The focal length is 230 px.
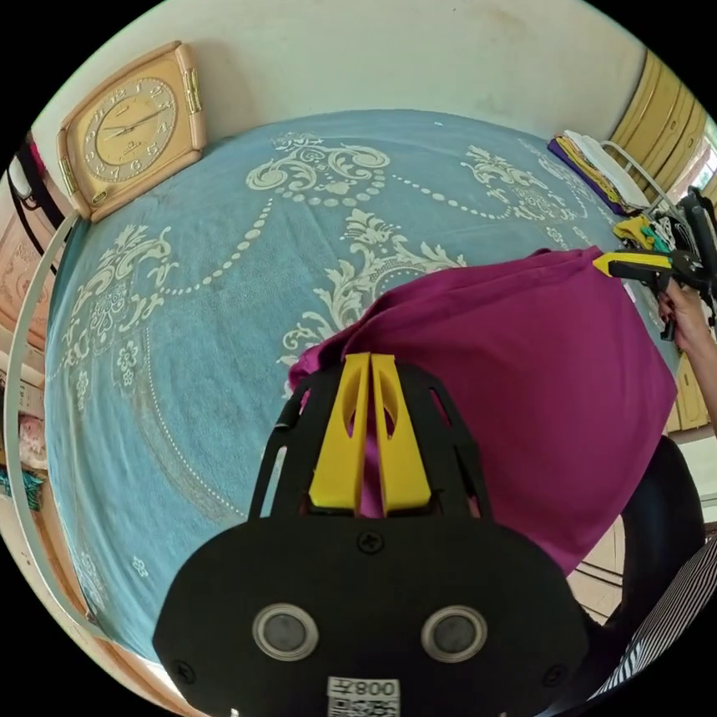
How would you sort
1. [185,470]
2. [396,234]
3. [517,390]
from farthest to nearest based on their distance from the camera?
[396,234], [517,390], [185,470]

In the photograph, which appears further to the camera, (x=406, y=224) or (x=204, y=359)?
(x=406, y=224)

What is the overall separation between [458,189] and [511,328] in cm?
27.9

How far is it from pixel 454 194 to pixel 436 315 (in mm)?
262

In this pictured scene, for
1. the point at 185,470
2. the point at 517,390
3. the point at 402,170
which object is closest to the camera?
the point at 185,470

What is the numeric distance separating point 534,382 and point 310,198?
39.1 centimetres

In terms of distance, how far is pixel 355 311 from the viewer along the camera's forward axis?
9.42 inches

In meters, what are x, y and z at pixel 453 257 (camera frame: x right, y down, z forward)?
(0.122, -0.131, 0.271)

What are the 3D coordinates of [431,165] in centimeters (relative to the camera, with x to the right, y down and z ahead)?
(13.6, -37.8, 35.3)

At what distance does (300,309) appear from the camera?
23.9 cm

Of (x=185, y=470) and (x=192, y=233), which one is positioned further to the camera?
(x=192, y=233)

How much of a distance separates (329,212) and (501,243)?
257 mm

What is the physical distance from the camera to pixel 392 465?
7.0cm

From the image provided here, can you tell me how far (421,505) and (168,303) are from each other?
34.1 centimetres

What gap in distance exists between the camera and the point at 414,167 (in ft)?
1.134

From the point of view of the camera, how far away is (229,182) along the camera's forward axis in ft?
1.075

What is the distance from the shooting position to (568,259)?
248 millimetres

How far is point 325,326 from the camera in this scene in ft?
0.762

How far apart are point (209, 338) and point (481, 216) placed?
0.422 metres

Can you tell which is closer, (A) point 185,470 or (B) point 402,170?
(A) point 185,470

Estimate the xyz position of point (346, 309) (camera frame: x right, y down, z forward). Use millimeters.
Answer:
(-12, -51, 240)

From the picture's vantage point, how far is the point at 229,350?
0.727ft

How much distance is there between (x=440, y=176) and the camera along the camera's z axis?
34.0cm
